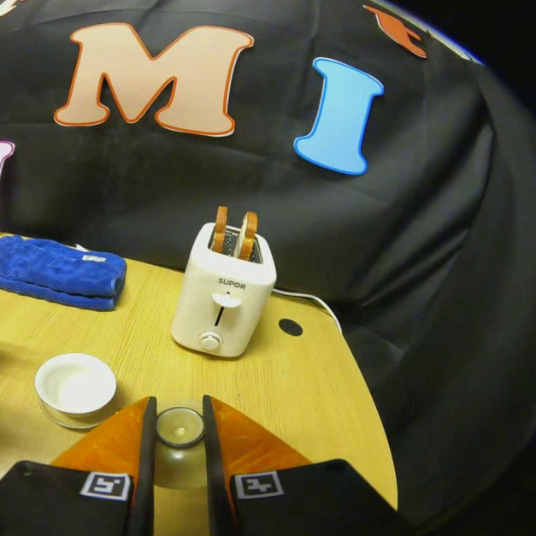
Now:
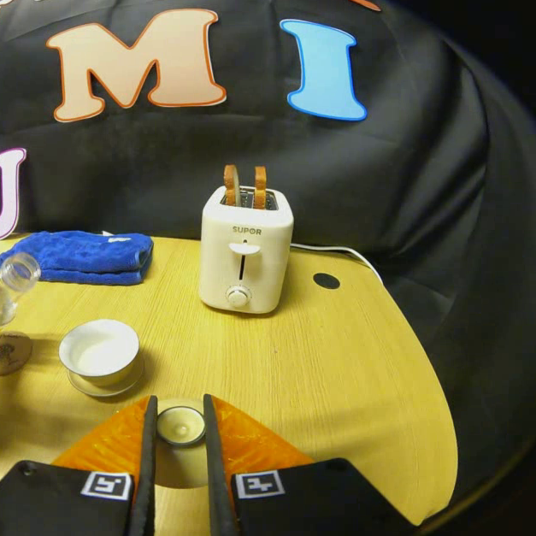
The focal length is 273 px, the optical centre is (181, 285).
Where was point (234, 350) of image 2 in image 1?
[200, 391]
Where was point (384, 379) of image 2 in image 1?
[334, 425]
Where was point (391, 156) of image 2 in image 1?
[377, 214]
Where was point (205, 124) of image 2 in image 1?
[205, 154]
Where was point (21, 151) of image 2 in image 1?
[10, 146]
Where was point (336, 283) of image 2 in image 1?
[299, 330]
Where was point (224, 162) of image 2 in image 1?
[216, 200]
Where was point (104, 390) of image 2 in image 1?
[77, 422]
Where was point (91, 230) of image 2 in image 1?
[65, 241]
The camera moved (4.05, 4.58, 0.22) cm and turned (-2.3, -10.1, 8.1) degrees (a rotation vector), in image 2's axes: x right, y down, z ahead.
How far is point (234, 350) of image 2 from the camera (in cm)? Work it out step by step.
Same point in image 1: (200, 391)
Lens distortion: too large to triangulate
Depth by eye ≈ 34.2 cm
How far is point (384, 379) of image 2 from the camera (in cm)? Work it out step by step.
Same point in image 1: (334, 425)
Lens distortion: too large to triangulate
Depth by eye ≈ 26.5 cm
